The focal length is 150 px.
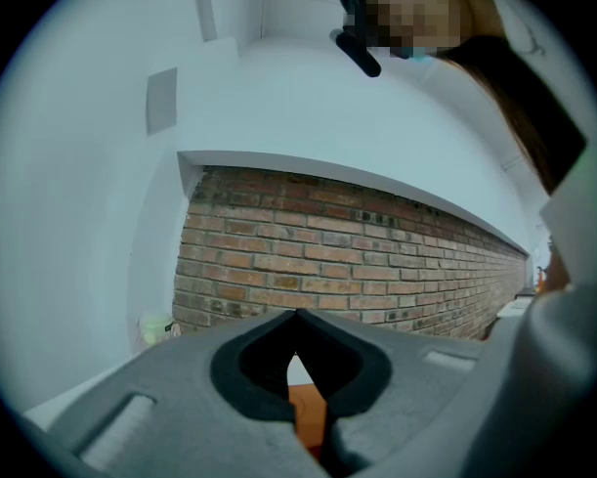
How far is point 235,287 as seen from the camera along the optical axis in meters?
0.473

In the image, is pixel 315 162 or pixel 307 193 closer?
pixel 315 162

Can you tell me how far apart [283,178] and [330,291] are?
47.8 centimetres

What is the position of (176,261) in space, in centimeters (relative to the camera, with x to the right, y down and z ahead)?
(-45.8, 8.4, 45.6)

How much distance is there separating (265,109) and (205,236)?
0.536 m

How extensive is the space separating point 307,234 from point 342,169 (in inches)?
10.36

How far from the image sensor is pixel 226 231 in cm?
50.6

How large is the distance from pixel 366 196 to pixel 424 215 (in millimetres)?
375

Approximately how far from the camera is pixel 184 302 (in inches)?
17.04

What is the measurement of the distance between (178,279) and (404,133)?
1188 millimetres

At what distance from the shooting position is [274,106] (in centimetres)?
46.6

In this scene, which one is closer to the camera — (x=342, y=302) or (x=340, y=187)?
(x=342, y=302)

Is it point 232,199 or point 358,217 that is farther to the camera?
point 358,217

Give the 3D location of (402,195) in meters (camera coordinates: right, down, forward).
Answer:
(0.464, -0.193, 0.572)

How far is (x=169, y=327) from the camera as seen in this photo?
0.209 meters

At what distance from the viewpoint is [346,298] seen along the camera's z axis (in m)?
0.516

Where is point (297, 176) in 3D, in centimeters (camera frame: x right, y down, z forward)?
(-0.4, -26.0, 58.5)

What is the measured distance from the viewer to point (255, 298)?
47.5 cm

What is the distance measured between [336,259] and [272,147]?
452 millimetres

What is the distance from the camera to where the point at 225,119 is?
42.6cm

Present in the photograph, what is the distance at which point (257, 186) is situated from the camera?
0.555 m
